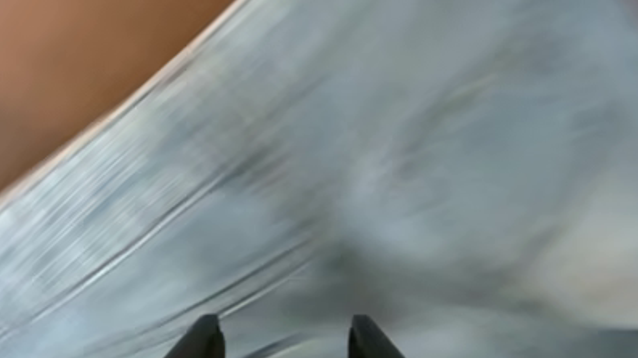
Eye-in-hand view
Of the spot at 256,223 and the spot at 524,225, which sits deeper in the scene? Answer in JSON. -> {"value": "spot at 524,225"}
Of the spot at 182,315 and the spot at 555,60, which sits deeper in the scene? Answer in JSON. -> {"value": "spot at 555,60"}
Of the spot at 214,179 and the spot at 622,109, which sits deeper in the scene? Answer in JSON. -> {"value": "spot at 622,109"}
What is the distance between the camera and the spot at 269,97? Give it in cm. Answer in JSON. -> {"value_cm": 21.9}
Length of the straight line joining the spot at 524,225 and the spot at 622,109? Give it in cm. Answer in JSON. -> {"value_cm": 10.0}
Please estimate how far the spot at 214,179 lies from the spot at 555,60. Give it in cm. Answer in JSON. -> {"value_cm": 20.0}
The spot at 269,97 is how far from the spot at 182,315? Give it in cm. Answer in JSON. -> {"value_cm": 9.9}
